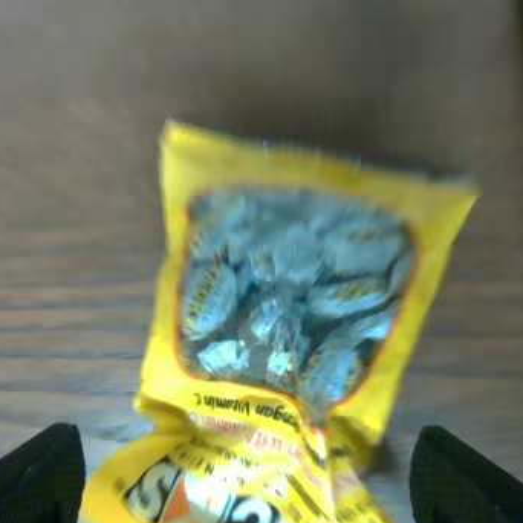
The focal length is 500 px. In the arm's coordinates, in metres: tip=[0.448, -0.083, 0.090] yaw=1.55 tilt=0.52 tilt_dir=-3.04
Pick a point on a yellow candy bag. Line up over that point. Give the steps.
Yellow candy bag: at (311, 234)
Where the gripper would land: (252, 396)
Gap right in the image: about 0.017 m
Gap up in the image: about 0.050 m
Image right, in the arm's axes = (cos(yaw), sin(yaw)) = (cos(1.55), sin(1.55)) = (0.021, 1.000)
Image up, in the arm's axes = (-sin(yaw), cos(yaw)) = (-1.000, 0.021)
Move = gap right * image right + gap up * image up = 0.017 * (0.021, 1.000) + 0.050 * (-1.000, 0.021) = (-0.050, 0.018) m
Target = tip + move = (0.448, -0.083) + (-0.050, 0.018) = (0.398, -0.065) m
Distance to move = sqrt((-0.050)^2 + 0.018^2) = 0.053 m
Lined up to begin with (within 0.02 m)? 0.053 >= 0.02, so no
